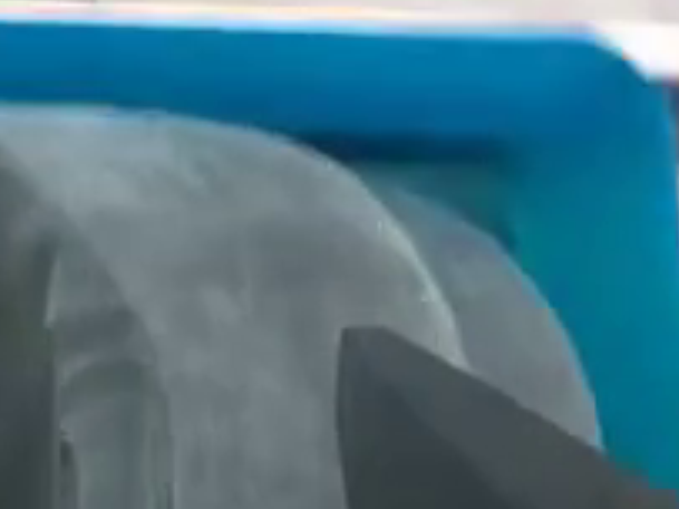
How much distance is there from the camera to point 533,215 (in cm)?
30.7

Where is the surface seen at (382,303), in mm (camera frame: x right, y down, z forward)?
(6, 7, 175)

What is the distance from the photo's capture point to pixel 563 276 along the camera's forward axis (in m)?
0.292

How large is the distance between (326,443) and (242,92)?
0.124 meters

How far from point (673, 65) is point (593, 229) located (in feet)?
0.228

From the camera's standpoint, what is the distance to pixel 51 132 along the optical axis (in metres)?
0.164

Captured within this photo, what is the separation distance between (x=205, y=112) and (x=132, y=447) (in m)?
0.140

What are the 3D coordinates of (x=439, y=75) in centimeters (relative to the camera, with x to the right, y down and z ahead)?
(2.3, -4.3, 27.0)

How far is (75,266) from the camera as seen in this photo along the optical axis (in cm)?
15.2

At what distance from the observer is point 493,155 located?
31.0 centimetres

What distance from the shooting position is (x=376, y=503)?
0.099 metres

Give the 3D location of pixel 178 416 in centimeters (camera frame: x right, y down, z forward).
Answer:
(-2.3, 2.3, 15.5)

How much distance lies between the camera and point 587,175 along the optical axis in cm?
28.1

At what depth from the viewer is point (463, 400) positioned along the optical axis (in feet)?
0.300

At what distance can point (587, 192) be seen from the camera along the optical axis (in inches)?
11.08
